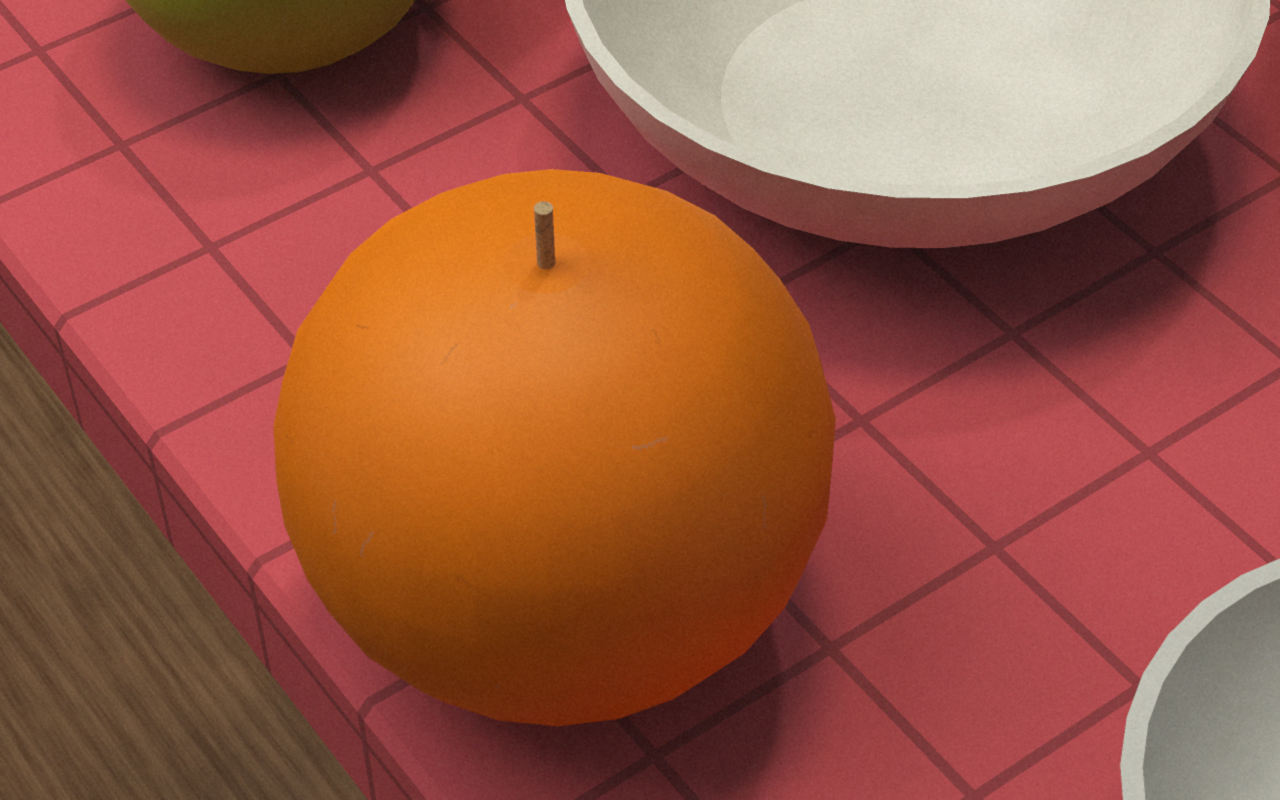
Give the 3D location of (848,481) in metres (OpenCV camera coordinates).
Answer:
(0.034, 0.013, 0.411)

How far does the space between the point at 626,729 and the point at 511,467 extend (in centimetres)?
6.7

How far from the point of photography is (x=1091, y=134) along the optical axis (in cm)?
45.8

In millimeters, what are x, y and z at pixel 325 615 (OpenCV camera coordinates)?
(-49, 34, 393)

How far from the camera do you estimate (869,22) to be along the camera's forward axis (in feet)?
1.583

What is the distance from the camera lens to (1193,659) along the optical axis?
0.358m

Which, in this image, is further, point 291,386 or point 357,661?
point 357,661

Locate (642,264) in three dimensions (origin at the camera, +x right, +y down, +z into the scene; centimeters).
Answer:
(0.0, -1.8, 34.1)

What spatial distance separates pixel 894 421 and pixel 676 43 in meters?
0.093

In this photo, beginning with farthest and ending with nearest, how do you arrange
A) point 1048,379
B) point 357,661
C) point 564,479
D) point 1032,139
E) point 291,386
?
point 1032,139
point 1048,379
point 357,661
point 291,386
point 564,479

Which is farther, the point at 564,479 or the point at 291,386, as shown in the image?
the point at 291,386

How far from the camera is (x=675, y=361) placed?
333 millimetres

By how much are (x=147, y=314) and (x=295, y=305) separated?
0.084ft

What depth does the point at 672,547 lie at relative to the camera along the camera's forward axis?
332 mm

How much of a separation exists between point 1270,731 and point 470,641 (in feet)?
0.394

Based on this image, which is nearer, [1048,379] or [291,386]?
[291,386]

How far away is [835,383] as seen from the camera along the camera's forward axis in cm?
42.5

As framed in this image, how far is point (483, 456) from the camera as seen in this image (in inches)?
12.90

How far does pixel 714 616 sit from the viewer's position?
1.122 ft

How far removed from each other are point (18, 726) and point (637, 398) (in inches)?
47.30

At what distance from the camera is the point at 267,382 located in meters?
0.427

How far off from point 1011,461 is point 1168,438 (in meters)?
0.027

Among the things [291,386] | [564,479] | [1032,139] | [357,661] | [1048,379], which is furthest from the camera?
[1032,139]
